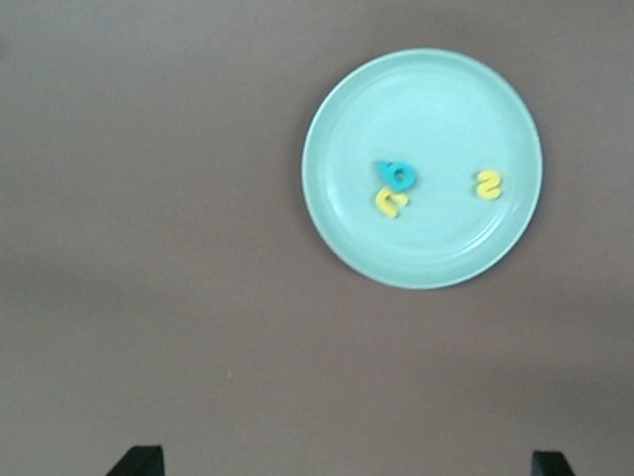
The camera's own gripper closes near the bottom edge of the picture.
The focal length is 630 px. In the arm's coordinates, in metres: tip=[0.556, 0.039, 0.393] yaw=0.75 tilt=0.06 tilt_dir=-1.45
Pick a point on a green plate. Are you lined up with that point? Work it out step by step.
Green plate: at (423, 242)
Spot straight below the gripper: (393, 231)
Error right in the picture ≈ 0.026 m
Error up in the picture ≈ -0.010 m
Picture right, in the arm's axes = (cos(yaw), sin(yaw)) = (cos(0.75), sin(0.75)) = (0.732, 0.682)
Picture up, in the arm's axes = (-sin(yaw), cos(yaw)) = (-0.682, 0.732)
Move = error right · picture right + error up · picture up = 0.026 · (0.732, 0.682) + (-0.010) · (-0.682, 0.732) = (0.026, 0.010) m
New position = tip + move = (0.556, 0.039) + (0.026, 0.010) = (0.582, 0.049) m
Length of the move = √(0.026² + 0.010²) = 0.028 m
Lined up (within 0.02 m)? 0.028 ≥ 0.02, so no
